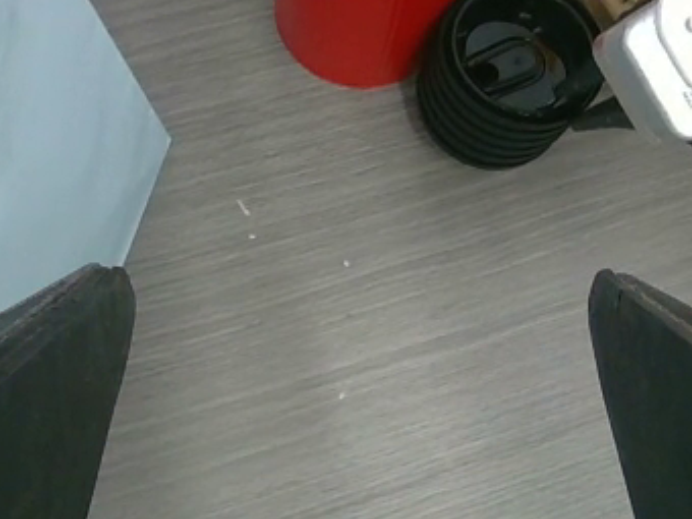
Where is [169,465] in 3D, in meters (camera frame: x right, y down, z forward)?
(-0.093, 0.108, 0.438)

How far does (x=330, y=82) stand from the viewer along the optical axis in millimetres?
475

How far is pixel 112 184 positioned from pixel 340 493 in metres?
0.20

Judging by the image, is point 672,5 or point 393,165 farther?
point 393,165

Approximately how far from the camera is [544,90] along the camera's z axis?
42.6 cm

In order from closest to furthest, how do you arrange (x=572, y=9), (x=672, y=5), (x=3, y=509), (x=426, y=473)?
(x=3, y=509) → (x=672, y=5) → (x=572, y=9) → (x=426, y=473)

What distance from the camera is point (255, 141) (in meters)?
0.47

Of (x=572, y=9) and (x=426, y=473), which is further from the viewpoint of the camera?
(x=426, y=473)

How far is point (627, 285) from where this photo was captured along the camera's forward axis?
0.13m

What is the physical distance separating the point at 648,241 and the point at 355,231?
17.5cm

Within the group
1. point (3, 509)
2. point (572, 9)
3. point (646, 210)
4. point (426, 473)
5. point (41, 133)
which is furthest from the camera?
point (646, 210)

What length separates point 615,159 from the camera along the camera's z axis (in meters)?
0.48

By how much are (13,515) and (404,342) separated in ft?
1.17

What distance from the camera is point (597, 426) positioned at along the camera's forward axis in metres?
0.45

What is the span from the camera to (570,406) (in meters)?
0.45

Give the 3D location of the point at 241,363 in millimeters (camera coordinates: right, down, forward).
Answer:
(-57, 56, 448)

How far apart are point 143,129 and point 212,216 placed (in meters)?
0.08

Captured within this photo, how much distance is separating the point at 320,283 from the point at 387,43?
13.9 centimetres

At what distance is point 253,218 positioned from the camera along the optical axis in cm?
46.0

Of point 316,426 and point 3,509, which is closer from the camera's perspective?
point 3,509

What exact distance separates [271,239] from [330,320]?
5.7 centimetres

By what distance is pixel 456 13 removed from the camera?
1.343ft

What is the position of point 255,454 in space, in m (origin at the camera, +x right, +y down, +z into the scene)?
(-0.048, 0.104, 0.442)
